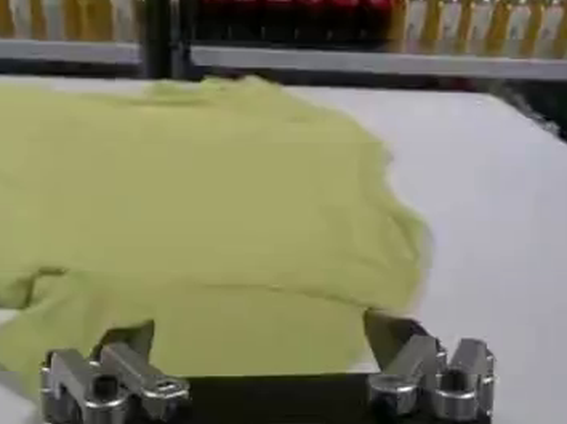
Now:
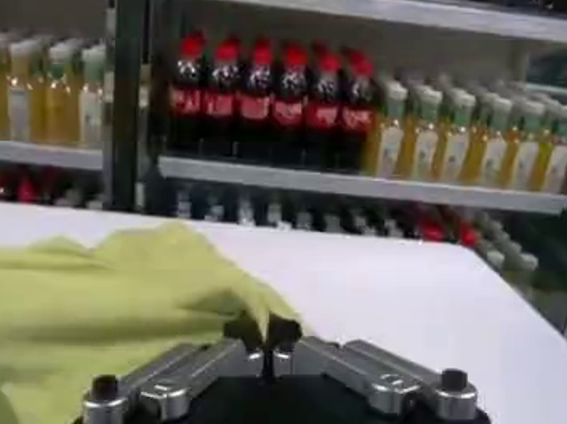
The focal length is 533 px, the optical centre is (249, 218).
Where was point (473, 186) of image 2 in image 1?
[496, 57]
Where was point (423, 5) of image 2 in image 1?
out of view
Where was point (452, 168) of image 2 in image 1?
[476, 39]
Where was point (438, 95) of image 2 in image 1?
out of view
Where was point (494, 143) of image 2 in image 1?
[518, 11]
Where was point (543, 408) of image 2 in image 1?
[561, 198]
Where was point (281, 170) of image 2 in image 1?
[308, 51]
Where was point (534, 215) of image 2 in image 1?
[555, 83]
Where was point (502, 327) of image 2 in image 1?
[525, 149]
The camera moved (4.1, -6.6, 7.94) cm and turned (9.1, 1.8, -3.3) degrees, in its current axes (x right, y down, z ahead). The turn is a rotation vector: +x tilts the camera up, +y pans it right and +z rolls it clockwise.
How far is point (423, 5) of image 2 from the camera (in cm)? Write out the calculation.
Same point in image 1: out of view, so can't triangulate
Depth by eye ≈ 102.5 cm
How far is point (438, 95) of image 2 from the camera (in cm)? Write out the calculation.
Same point in image 1: out of view, so can't triangulate
Depth by eye ≈ 107.8 cm
